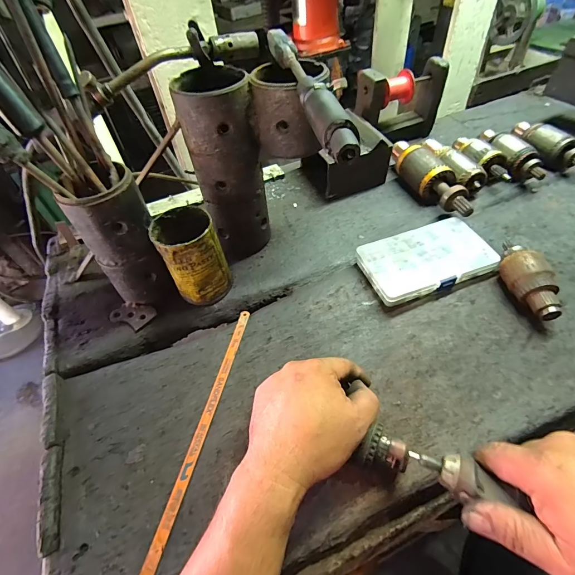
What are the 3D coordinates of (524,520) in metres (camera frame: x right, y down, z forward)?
(0.156, 0.154, 0.223)

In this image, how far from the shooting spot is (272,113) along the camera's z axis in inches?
14.49

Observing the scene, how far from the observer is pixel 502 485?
0.252 metres

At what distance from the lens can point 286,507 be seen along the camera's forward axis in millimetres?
251

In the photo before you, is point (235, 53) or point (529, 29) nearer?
point (235, 53)

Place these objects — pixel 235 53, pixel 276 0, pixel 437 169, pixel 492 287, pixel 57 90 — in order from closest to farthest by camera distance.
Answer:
1. pixel 57 90
2. pixel 235 53
3. pixel 492 287
4. pixel 437 169
5. pixel 276 0

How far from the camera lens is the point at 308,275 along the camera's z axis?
19.33 inches

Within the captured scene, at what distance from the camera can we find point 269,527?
0.800 feet

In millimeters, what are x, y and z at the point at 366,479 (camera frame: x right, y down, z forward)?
(76, 183, 321)

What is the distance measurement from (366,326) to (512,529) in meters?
0.244

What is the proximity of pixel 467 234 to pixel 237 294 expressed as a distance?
0.345 m

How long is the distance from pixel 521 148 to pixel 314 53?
0.498 meters

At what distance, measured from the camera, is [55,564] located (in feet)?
0.956

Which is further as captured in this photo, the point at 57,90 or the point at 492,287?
the point at 492,287

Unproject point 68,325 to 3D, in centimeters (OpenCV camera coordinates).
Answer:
(-29.5, 5.1, 45.3)

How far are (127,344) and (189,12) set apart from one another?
0.537 m

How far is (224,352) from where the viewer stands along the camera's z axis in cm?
42.3

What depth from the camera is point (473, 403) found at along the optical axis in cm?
36.0

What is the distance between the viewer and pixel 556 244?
0.491 m

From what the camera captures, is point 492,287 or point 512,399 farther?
point 492,287

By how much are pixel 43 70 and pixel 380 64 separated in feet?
3.414

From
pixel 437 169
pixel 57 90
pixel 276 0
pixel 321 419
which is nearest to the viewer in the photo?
pixel 321 419

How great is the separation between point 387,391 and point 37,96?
0.474 metres
